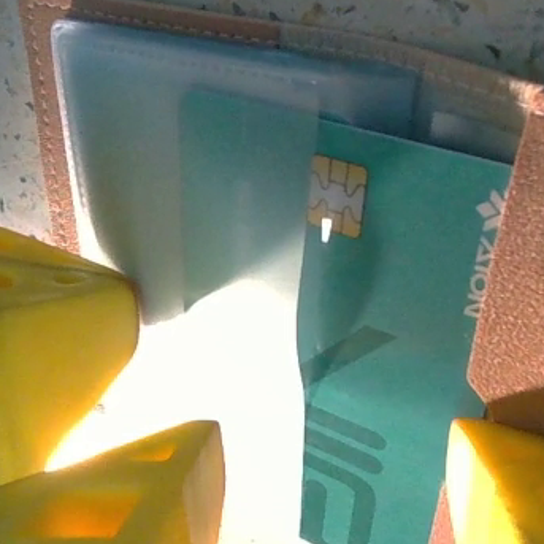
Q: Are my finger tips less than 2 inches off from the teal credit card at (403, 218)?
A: Yes.
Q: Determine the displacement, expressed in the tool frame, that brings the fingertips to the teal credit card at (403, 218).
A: Right by 0.3 inches, then up by 1.4 inches, then forward by 0.2 inches.
